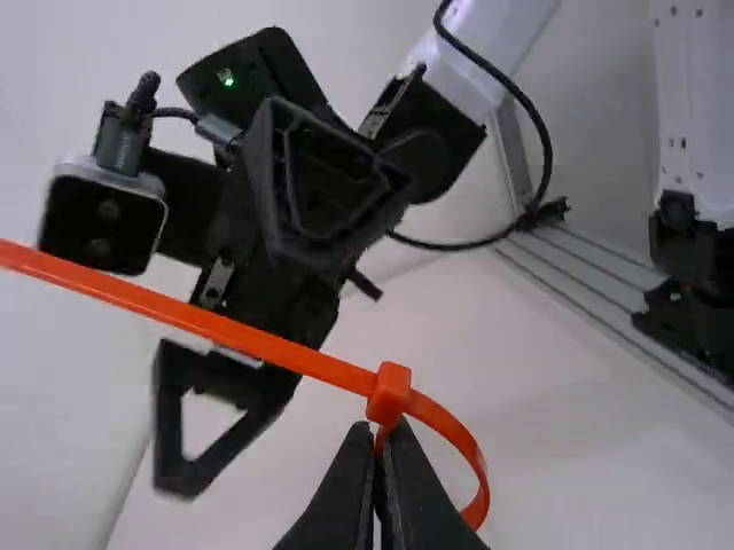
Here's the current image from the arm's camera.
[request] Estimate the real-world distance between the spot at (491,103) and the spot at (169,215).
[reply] 19.1 cm
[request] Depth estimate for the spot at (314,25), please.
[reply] 76.0 cm
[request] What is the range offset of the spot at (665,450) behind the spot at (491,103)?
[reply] 13.3 cm
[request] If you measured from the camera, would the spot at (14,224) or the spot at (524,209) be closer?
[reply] the spot at (14,224)
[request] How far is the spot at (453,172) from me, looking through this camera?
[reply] 27.3 cm
